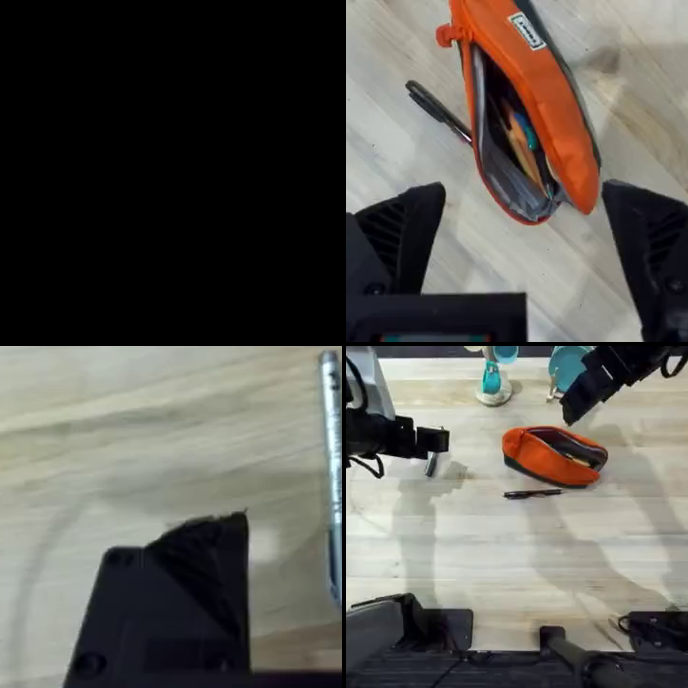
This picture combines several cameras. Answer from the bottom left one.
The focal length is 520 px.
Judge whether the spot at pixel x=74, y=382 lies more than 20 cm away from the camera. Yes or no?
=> Yes.
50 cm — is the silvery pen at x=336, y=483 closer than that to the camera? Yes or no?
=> Yes.
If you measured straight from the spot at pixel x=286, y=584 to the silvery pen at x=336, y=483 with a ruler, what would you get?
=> 6.2 cm.
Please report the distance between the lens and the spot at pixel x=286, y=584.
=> 28.5 cm.
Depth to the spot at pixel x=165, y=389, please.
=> 30.2 cm.
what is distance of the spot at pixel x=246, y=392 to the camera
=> 29.5 cm.
